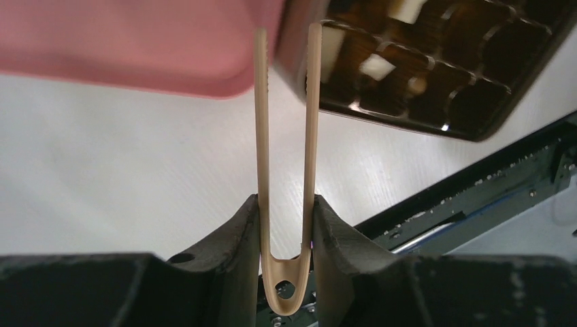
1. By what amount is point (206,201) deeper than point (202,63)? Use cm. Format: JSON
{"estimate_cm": 6.7}
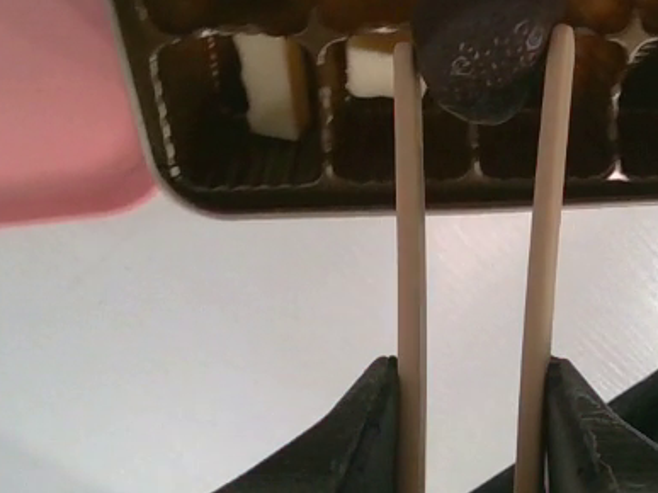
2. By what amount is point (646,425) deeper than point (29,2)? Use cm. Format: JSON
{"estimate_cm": 8.7}
